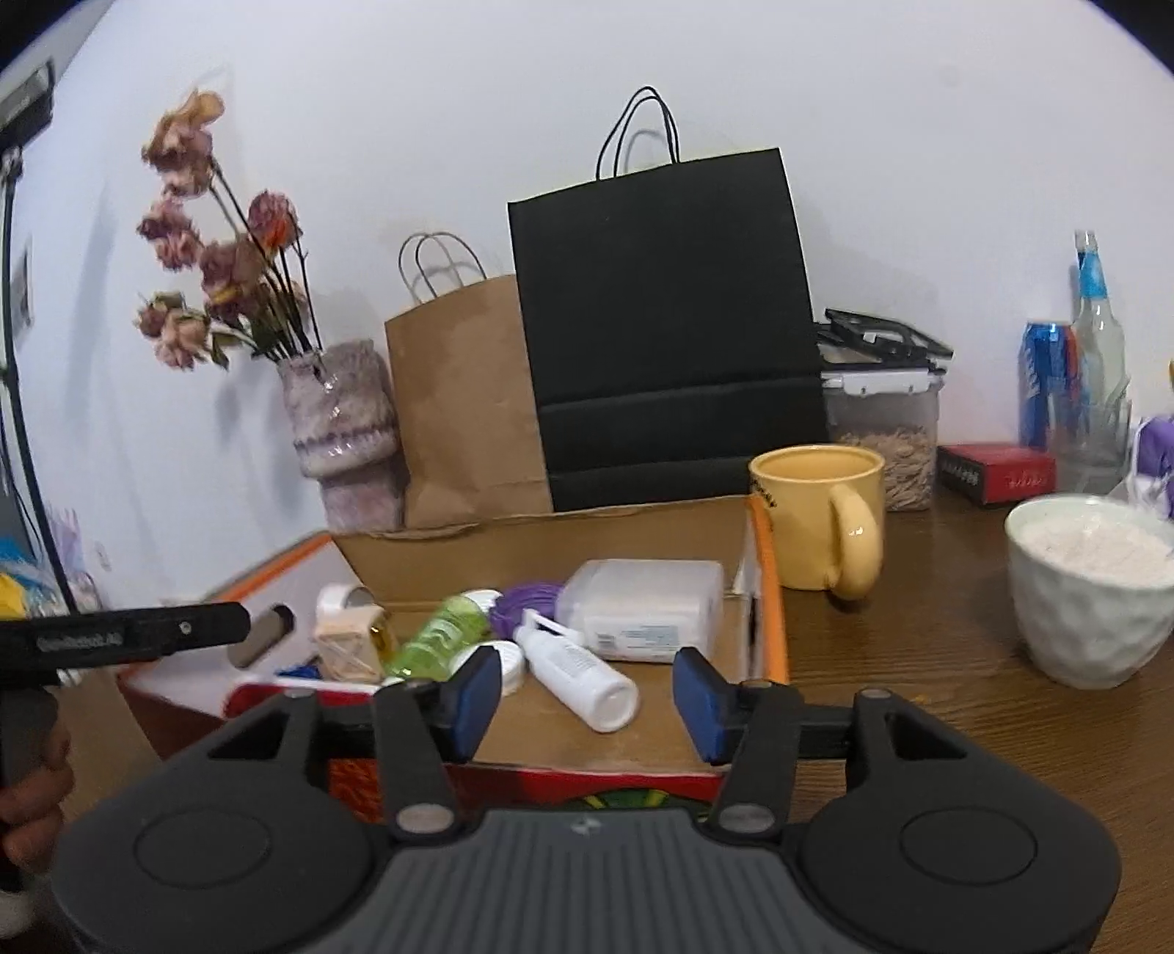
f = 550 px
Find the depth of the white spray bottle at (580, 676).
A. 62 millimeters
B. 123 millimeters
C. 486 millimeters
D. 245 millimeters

D. 245 millimeters

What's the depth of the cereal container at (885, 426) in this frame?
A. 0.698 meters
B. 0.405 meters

B. 0.405 meters

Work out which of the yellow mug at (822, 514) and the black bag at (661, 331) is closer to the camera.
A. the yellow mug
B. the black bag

A. the yellow mug

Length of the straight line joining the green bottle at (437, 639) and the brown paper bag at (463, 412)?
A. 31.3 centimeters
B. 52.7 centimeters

A. 31.3 centimeters

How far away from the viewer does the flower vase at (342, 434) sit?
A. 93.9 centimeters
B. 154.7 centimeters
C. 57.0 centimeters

C. 57.0 centimeters

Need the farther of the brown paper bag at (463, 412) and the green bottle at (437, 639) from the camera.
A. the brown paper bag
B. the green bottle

A. the brown paper bag

